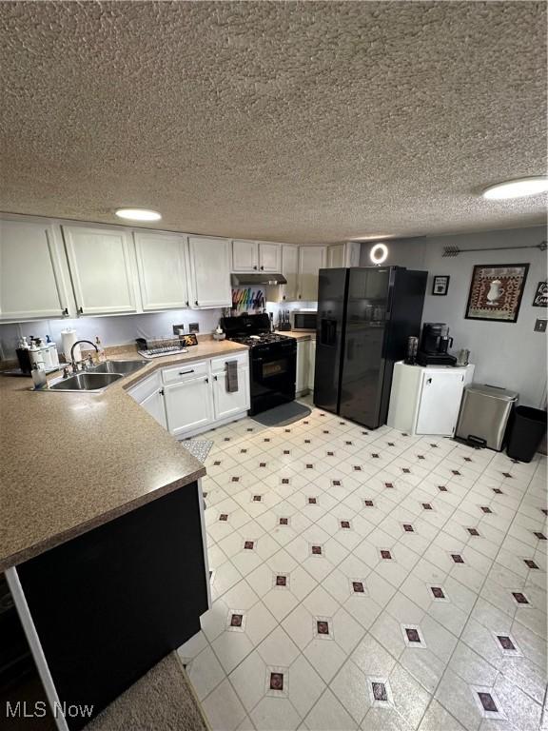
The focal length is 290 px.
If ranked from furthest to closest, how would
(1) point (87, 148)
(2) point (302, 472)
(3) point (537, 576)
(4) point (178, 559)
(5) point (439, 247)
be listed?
(5) point (439, 247) > (2) point (302, 472) > (3) point (537, 576) > (4) point (178, 559) > (1) point (87, 148)

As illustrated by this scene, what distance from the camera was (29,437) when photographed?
1.42m

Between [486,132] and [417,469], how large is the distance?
2572 millimetres

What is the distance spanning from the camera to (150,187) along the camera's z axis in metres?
1.53

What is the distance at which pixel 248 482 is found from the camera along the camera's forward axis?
8.32 ft

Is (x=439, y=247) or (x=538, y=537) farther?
(x=439, y=247)

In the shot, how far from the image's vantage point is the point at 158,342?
325 cm

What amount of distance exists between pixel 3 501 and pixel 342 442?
9.06 ft

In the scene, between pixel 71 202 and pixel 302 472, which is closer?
pixel 71 202

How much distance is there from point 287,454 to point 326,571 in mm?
1221

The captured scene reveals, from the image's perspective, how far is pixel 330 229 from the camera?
2.91 metres

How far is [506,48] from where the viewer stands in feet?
1.99

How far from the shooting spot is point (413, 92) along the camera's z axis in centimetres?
76

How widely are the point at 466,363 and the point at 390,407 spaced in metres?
0.94

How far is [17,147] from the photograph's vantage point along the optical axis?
3.49ft

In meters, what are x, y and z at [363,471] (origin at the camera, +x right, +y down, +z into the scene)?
(0.84, 0.99, 2.68)

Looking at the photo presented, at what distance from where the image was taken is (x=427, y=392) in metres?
3.16

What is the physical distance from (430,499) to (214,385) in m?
2.31

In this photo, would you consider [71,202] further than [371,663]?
Yes

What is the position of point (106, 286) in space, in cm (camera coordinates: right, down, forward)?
(-153, -73, 263)

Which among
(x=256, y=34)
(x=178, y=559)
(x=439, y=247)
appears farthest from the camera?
(x=439, y=247)

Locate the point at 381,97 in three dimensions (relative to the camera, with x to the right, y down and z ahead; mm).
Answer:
(290, -726, 780)

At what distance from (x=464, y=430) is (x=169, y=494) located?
320cm
